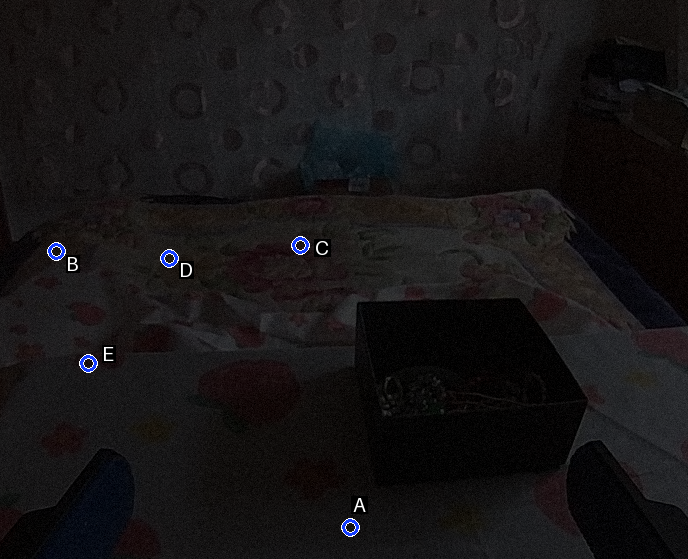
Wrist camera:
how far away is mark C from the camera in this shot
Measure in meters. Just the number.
1.30
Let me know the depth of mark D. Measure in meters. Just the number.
1.22
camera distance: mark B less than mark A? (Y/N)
N
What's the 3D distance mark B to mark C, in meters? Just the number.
0.58
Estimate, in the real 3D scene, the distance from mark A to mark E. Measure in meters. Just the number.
0.26
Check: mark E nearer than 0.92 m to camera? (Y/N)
Y
